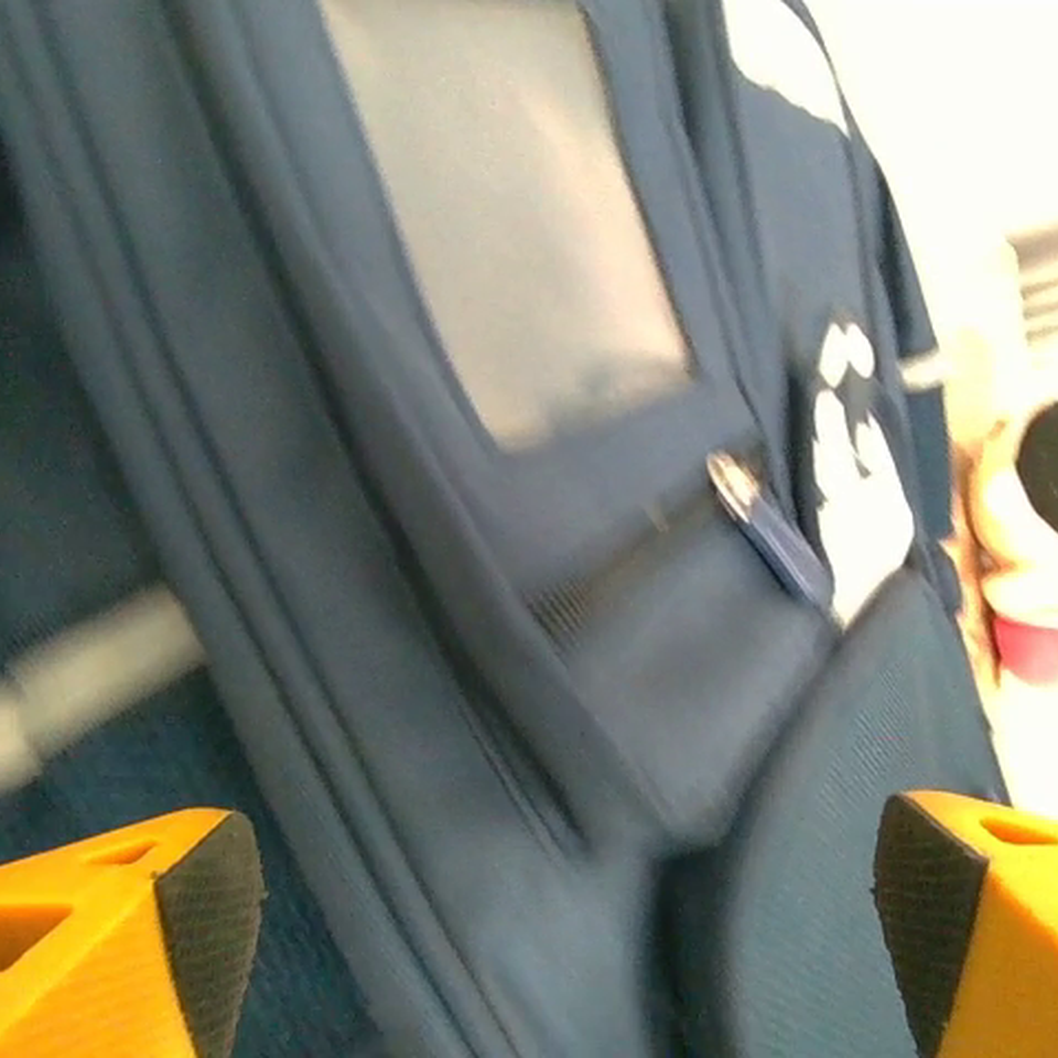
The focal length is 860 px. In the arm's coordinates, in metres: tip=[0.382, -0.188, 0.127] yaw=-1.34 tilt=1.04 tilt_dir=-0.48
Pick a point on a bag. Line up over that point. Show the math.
Bag: at (342, 236)
Going straight down, the gripper lands at: (387, 820)
Gap right in the image: about -0.018 m
Gap up in the image: about 0.076 m
Image right, in the arm's axes = (cos(yaw), sin(yaw)) = (cos(-1.34), sin(-1.34)) = (0.229, -0.973)
Image up, in the arm's axes = (-sin(yaw), cos(yaw)) = (0.973, 0.229)
Move = gap right * image right + gap up * image up = -0.018 * (0.229, -0.973) + 0.076 * (0.973, 0.229) = (0.070, 0.035) m
Goal = tip + move = (0.382, -0.188) + (0.070, 0.035) = (0.452, -0.153) m
Distance to move = sqrt(0.070^2 + 0.035^2) = 0.078 m
Lined up before moving (within 0.02 m)? 0.078 >= 0.02, so no
